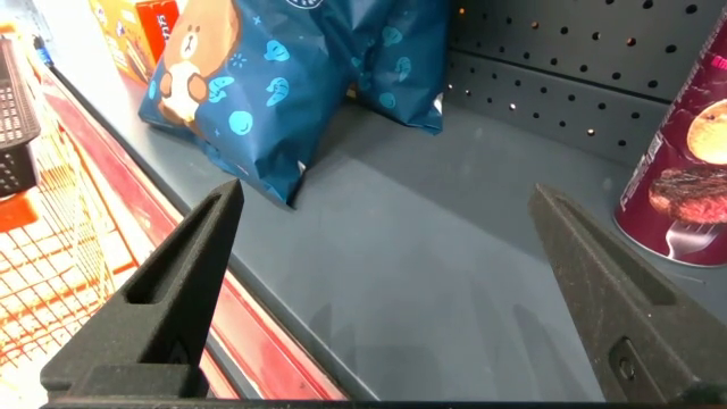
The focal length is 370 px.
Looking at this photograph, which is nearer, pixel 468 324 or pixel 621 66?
pixel 468 324

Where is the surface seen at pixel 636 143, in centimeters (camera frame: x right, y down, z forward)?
(21.6, -4.9, 28.9)

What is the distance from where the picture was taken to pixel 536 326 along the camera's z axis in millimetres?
185

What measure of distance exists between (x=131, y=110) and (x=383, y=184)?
28.7 centimetres

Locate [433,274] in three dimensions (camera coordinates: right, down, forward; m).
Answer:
(0.040, 0.039, 0.211)

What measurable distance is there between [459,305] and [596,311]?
0.111 meters

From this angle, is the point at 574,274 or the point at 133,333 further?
the point at 574,274

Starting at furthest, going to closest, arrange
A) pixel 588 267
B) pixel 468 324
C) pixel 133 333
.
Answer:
1. pixel 468 324
2. pixel 588 267
3. pixel 133 333

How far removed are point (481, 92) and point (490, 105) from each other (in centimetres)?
1.5

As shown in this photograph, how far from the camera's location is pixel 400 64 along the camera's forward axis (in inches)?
12.62

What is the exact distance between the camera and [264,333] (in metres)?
0.191

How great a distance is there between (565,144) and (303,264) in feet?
0.807

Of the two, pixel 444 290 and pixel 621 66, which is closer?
pixel 444 290

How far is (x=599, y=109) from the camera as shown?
0.296 meters

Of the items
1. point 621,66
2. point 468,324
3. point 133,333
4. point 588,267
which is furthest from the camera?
point 621,66

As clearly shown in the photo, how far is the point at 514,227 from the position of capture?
0.781ft

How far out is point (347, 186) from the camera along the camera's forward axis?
10.82 inches

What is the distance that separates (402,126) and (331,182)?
0.348ft

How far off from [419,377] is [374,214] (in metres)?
0.112

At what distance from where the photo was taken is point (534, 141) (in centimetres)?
31.9

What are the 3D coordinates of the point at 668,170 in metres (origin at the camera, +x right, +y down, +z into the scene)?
(0.161, -0.019, 0.193)

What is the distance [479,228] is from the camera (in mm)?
238

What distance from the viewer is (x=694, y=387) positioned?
0.062 m
